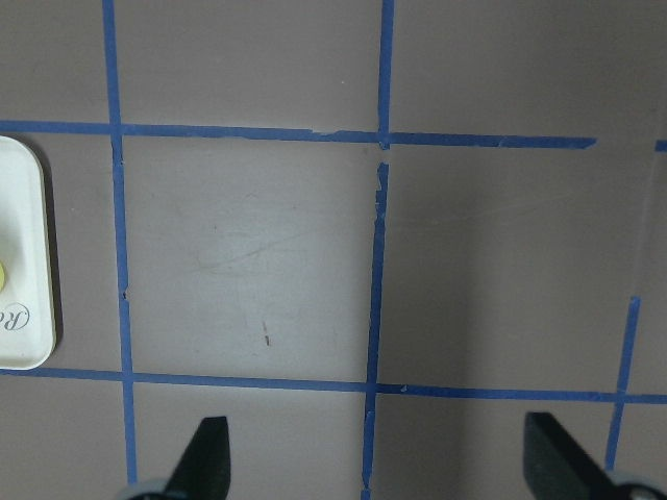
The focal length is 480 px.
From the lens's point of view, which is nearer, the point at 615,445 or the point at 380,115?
the point at 380,115

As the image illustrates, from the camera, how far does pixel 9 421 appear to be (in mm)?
497

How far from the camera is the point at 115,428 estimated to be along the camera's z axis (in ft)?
1.62

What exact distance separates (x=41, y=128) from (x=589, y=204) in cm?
50.0

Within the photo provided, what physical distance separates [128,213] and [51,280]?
10.4 cm

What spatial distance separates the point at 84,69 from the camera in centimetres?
42.5

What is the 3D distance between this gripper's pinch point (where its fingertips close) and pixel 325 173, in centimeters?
30.6

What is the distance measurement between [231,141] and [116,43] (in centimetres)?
12.9

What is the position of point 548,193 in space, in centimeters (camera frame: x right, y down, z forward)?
(19.1, -5.3, 43.4)

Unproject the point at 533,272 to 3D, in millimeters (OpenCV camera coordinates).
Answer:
(183, 19, 449)

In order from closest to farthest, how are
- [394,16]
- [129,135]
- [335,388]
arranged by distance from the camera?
[394,16] → [129,135] → [335,388]

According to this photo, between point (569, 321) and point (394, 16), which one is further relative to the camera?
point (569, 321)

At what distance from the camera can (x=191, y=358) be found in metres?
0.48

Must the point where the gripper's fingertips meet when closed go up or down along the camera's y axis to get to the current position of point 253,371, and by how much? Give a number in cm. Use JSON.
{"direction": "down", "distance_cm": 6.1}

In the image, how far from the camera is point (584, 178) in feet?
1.41

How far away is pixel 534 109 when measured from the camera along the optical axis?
420mm

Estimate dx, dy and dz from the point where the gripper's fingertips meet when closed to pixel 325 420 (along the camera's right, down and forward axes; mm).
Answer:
(-23, 112, 325)

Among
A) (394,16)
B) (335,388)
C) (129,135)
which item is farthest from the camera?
(335,388)

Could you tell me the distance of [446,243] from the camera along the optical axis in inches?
17.56

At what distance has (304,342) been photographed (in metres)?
0.47

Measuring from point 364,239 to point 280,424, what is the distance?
207 mm

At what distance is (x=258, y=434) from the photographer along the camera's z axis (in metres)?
0.49

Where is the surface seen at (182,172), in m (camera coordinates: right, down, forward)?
(-0.140, -0.073, 0.441)

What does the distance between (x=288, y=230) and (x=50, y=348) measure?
0.26 m

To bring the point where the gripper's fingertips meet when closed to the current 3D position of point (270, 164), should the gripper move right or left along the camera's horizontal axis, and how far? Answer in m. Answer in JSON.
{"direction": "left", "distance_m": 0.072}

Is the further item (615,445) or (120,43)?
(615,445)

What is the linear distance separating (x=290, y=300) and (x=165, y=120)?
0.20 meters
